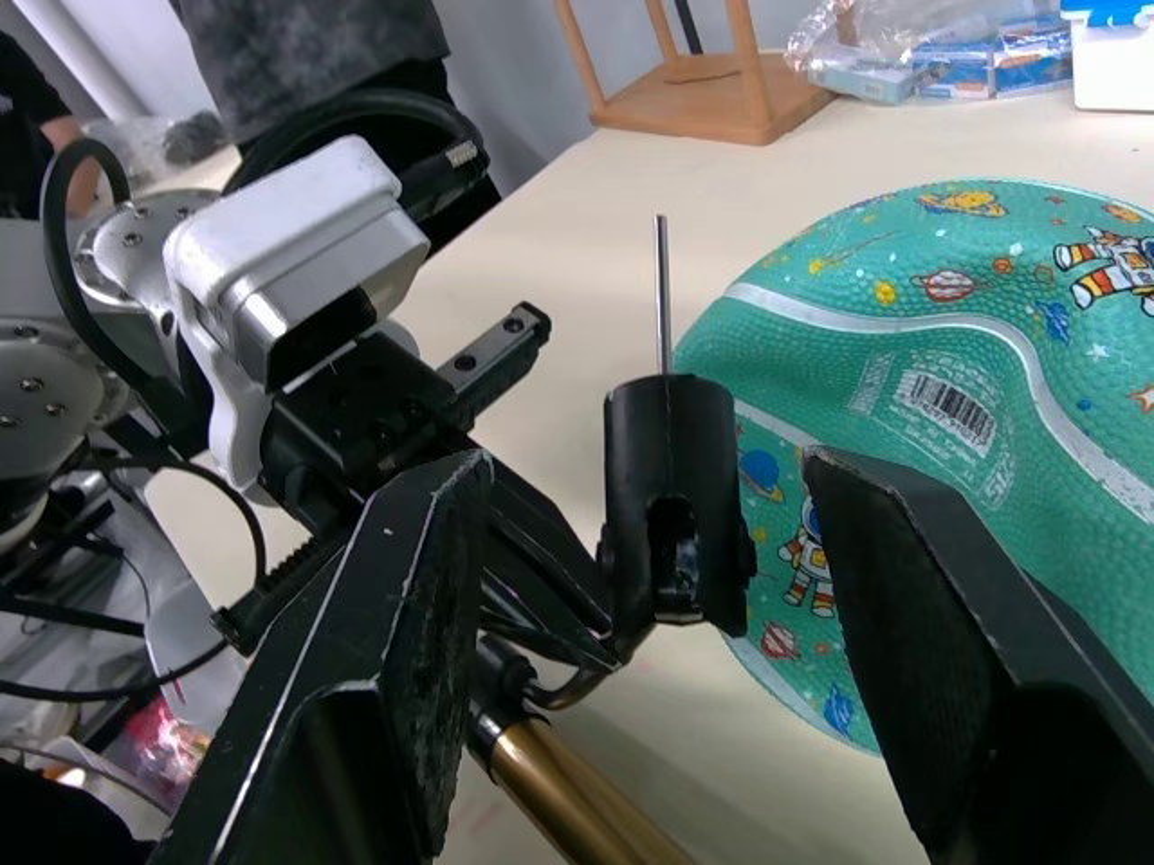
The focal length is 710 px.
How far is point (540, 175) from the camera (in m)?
0.783
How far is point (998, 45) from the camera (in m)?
0.484
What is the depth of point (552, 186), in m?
0.742
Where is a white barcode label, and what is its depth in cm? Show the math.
Position in the image: (924, 391)
Edges: (904, 377), (992, 436)
Span in pixels = sqrt((992 - 904)**2 + (436 - 377)**2) = 106 px
Real span ~ 2.7 cm
Depth = focal length * real span / span in pixels = 710 * 2.7 / 106 = 18.1 cm
